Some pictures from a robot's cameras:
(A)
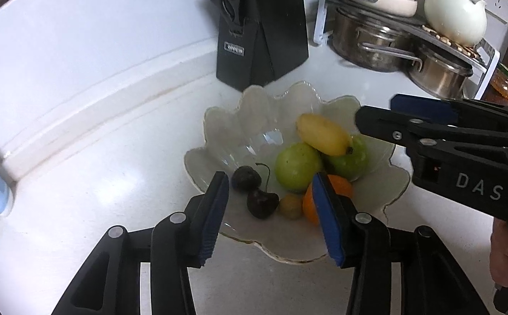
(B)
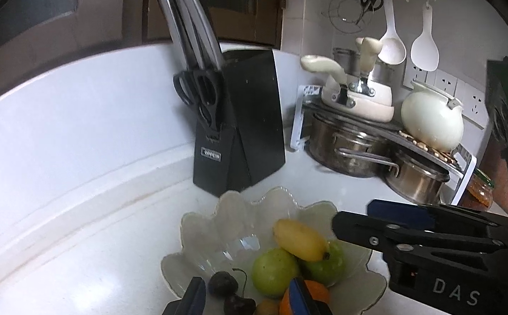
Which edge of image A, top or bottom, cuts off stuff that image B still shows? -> top
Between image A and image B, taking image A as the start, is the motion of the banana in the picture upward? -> no
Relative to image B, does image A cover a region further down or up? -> down
